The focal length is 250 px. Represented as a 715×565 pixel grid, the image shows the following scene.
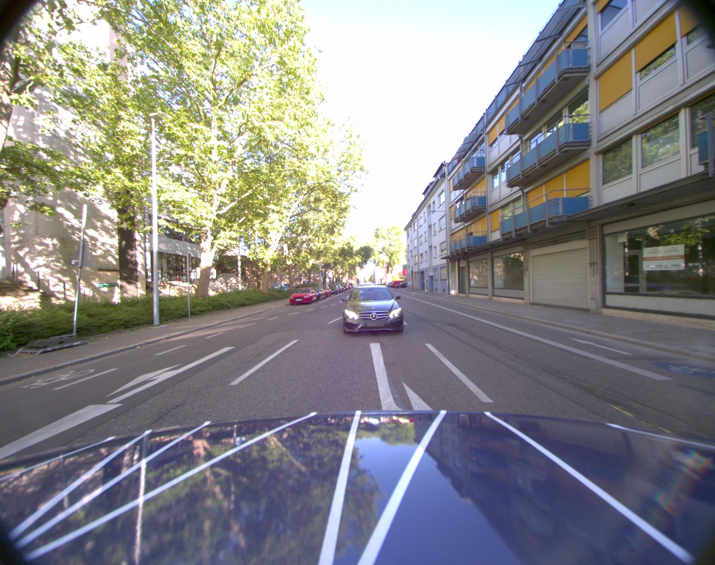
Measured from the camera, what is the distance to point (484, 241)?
17.5 m

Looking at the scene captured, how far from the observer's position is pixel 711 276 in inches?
524

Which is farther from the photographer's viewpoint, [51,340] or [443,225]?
[443,225]

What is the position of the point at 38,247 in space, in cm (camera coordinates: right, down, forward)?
(-1695, -197, 1327)

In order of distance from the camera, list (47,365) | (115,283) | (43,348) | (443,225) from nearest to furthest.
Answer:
(47,365)
(43,348)
(115,283)
(443,225)

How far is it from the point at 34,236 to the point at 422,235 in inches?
1465

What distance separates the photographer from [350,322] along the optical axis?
7.24 metres

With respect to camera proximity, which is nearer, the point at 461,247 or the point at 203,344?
the point at 203,344

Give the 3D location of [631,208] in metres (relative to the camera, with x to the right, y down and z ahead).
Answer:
(7.96, -2.23, 7.33)

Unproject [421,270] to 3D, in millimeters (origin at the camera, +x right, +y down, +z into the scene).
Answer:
(9933, -2355, 39802)

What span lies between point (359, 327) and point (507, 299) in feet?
41.4

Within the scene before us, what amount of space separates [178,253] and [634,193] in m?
36.3

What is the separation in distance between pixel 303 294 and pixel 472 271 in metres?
14.4

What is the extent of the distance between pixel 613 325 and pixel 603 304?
156cm

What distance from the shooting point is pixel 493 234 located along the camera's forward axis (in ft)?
56.3

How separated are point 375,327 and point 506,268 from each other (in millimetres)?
18686

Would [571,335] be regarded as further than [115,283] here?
No

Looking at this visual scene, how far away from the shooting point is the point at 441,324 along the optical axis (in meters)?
9.90

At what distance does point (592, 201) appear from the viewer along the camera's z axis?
9.41 m

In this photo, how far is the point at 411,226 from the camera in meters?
48.3

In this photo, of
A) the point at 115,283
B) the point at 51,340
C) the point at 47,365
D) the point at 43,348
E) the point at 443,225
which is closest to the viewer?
the point at 47,365

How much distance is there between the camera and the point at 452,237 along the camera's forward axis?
82.4ft

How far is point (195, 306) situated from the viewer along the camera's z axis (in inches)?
525
